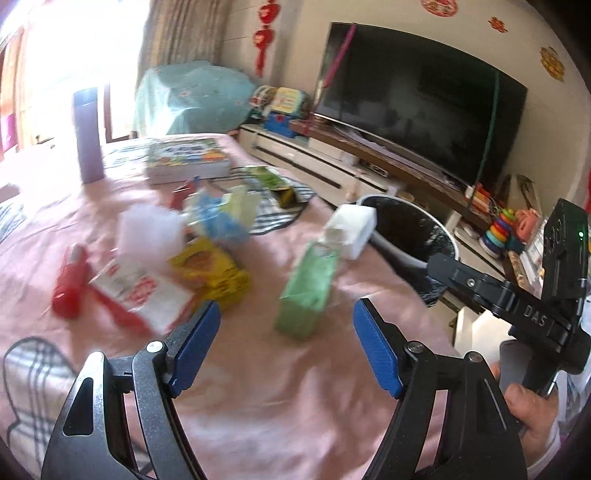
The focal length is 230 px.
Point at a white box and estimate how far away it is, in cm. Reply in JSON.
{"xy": [351, 229], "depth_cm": 26.6}
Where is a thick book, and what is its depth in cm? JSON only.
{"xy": [184, 158], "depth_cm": 37.7}
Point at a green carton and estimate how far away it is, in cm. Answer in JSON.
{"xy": [306, 291], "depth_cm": 17.4}
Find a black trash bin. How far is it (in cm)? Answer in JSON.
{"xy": [410, 236], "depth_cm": 42.1}
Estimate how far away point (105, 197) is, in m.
0.29
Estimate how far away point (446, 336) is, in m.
0.20
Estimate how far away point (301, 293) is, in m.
0.17
